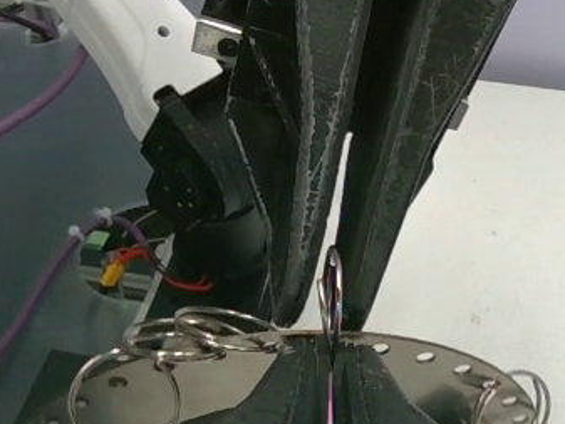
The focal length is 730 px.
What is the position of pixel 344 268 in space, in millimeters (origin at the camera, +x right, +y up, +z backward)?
(13, -12, -145)

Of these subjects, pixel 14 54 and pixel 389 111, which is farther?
pixel 14 54

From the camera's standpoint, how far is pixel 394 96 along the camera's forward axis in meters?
0.150

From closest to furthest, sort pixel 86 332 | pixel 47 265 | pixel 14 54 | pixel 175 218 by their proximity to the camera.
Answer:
pixel 175 218 < pixel 86 332 < pixel 47 265 < pixel 14 54

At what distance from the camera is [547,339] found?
47.6 cm

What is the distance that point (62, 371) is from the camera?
1.533 feet

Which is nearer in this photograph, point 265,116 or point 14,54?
point 265,116

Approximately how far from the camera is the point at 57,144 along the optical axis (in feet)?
2.061

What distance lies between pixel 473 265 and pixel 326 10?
0.406 meters

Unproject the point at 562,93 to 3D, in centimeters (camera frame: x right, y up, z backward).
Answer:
(26.3, 11.1, -67.1)

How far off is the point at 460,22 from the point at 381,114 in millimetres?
25

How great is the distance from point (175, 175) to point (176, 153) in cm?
1.3

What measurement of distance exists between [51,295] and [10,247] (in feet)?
0.194

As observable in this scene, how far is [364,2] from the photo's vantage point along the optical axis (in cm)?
14.9

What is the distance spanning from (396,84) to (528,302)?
38.9cm

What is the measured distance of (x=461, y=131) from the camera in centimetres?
63.3

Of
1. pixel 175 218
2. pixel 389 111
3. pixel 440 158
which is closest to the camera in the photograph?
pixel 389 111

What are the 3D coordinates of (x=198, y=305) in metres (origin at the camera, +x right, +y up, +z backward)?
(-0.056, -0.065, -0.501)

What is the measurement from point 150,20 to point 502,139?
0.333 meters

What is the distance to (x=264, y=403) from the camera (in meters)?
0.105

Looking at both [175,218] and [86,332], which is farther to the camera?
[86,332]

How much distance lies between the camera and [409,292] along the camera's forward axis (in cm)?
50.9

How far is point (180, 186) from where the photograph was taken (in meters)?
0.432
